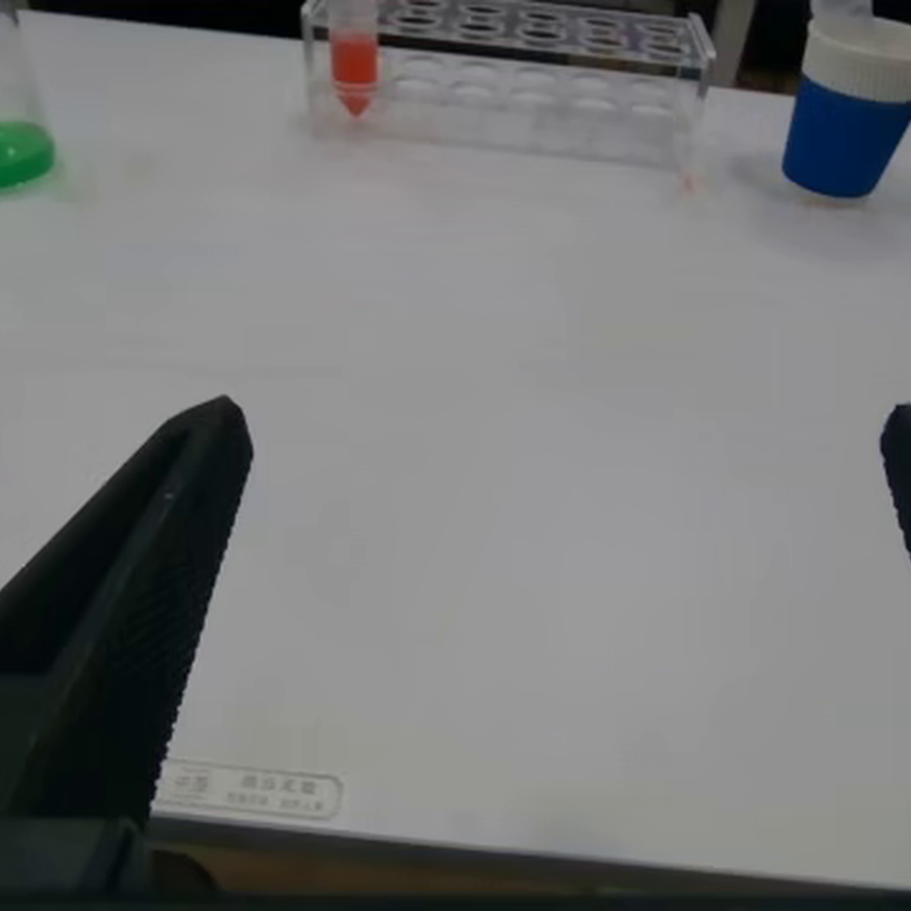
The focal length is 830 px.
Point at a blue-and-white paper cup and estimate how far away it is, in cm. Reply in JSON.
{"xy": [874, 61], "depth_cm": 43.5}
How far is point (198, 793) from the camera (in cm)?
21.4
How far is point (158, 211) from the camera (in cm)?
43.0
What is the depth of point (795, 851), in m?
0.218
